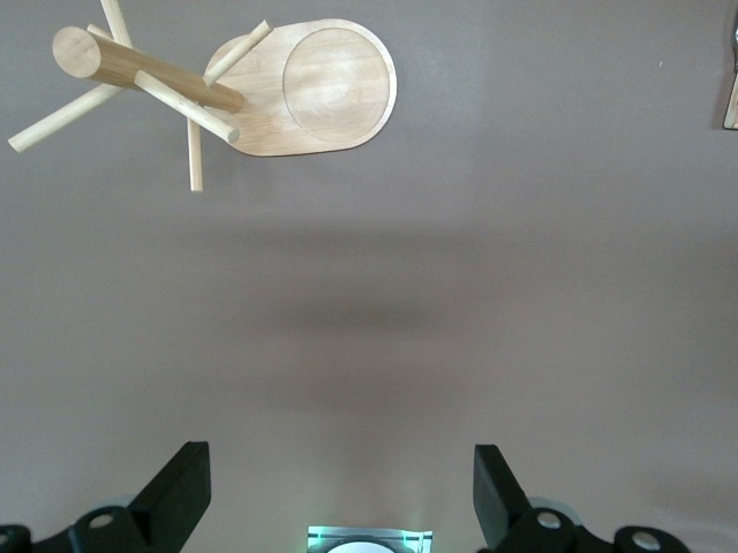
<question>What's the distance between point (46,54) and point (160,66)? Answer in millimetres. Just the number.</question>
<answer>313</answer>
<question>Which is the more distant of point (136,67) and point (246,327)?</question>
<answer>point (246,327)</answer>
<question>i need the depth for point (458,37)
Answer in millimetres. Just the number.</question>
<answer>490</answer>
